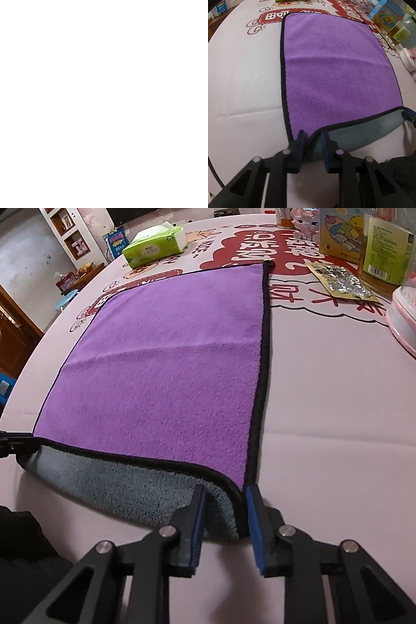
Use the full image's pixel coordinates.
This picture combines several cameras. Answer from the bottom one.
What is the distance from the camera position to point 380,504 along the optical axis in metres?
0.10

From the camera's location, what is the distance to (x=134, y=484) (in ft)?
0.46

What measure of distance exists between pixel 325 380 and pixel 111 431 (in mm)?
190

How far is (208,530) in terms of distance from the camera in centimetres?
11.2

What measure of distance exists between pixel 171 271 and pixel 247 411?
13.14 inches

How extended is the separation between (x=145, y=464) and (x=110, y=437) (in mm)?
55

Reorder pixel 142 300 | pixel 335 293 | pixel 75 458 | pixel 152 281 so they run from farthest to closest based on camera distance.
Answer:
pixel 152 281
pixel 142 300
pixel 335 293
pixel 75 458

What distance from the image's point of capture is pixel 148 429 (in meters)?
0.17

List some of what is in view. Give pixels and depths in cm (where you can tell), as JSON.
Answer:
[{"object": "juice bottle", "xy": [387, 246]}, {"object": "green tissue pack", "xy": [155, 246]}, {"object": "foil blister pack", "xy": [343, 280], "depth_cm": 20.0}]

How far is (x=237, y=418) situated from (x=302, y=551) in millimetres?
106

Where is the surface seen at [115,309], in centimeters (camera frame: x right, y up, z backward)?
(-15.2, 17.5, -29.2)

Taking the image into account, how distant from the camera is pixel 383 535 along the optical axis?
0.09 m

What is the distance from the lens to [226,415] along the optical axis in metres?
0.15

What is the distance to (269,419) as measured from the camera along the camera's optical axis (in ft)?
0.49

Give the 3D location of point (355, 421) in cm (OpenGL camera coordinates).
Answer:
(11.0, -0.2, -13.0)

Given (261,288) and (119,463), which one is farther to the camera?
(261,288)

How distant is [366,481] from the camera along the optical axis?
109mm
